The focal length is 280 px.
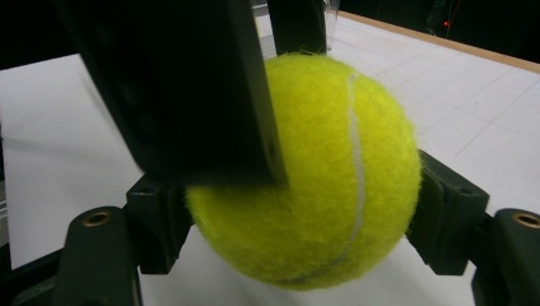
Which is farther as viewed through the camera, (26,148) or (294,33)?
(26,148)

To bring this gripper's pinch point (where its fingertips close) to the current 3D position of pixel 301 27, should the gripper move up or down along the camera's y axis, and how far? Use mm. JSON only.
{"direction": "up", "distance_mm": 67}

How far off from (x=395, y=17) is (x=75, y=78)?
1.296 m

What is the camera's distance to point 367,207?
5.1cm

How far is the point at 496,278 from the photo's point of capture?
0.176 feet

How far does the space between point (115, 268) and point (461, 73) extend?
384 mm

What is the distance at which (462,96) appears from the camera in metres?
0.277

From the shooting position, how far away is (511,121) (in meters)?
0.244

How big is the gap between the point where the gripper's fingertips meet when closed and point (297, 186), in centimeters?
6.3

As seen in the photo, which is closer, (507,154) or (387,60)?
(507,154)

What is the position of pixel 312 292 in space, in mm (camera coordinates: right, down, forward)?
(21, 67, 134)

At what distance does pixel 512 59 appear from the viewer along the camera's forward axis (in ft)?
1.209

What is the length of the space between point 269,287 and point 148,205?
9.6 cm

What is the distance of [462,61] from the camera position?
341 mm

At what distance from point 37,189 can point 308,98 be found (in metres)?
0.207

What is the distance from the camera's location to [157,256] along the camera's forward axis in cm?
6.8

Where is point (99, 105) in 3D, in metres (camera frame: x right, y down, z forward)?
(-0.159, -0.046, 0.258)

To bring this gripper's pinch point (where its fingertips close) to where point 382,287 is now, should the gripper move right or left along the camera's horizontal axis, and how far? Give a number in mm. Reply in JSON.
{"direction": "right", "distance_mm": 47}

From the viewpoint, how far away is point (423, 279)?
0.456 feet

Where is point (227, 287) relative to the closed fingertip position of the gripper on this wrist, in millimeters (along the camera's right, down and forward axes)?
(-29, 57, 23)

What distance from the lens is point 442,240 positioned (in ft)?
0.205

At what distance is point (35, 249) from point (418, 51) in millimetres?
433

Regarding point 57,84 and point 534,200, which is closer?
point 534,200

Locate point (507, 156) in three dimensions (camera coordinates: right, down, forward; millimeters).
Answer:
(182, 2, 209)

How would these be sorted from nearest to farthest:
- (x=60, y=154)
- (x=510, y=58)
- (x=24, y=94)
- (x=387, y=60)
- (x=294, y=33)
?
(x=294, y=33)
(x=60, y=154)
(x=24, y=94)
(x=387, y=60)
(x=510, y=58)

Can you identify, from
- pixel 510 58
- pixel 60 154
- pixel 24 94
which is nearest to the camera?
pixel 60 154

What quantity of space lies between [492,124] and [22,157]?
15.03 inches
